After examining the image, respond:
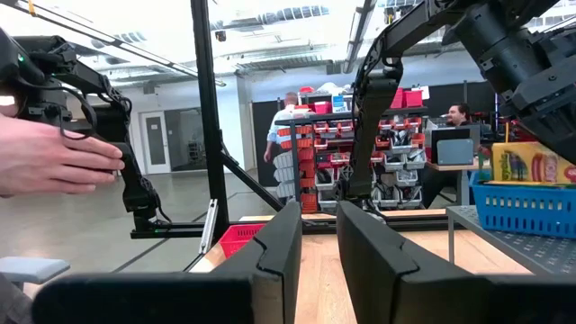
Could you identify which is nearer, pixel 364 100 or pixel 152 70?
pixel 364 100

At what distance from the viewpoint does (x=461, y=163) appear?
6.957ft

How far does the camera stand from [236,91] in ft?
15.815

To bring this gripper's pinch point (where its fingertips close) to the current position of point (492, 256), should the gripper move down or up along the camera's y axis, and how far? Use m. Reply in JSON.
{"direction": "down", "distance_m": 0.165}

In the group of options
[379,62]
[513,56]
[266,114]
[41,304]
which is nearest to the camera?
[41,304]

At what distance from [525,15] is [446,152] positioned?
6.715ft

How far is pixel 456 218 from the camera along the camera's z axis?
0.436 meters

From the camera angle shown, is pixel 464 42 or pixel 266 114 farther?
pixel 266 114

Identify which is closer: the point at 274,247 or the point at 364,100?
the point at 274,247

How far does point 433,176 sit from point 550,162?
6.714ft

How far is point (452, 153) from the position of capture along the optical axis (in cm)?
213.4

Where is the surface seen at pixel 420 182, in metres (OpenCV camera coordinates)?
(1.027, 0.148, 2.333)

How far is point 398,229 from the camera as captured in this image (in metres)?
0.750

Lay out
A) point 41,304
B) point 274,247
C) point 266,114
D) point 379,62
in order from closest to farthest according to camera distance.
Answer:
point 41,304 → point 274,247 → point 379,62 → point 266,114

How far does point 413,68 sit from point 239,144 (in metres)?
2.939

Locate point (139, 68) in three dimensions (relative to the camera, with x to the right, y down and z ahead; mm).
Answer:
(-2471, -1541, 4725)

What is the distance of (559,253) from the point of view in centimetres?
27.9

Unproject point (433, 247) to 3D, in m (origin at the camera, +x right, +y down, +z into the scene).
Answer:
(0.306, 0.183, 0.632)

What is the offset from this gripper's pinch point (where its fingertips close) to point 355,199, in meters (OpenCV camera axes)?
(0.151, 0.073, 0.644)

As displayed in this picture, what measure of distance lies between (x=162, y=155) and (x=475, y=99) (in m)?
4.731

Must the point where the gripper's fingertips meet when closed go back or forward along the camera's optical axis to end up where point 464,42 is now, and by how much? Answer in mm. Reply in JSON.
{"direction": "forward", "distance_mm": 247}

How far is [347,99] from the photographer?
2421 mm

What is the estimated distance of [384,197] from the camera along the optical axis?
246.4 centimetres

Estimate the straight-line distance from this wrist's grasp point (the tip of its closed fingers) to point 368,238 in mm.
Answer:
35

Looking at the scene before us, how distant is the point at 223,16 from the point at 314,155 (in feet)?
7.186

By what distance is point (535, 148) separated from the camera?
391mm

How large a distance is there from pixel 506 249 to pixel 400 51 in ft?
1.208
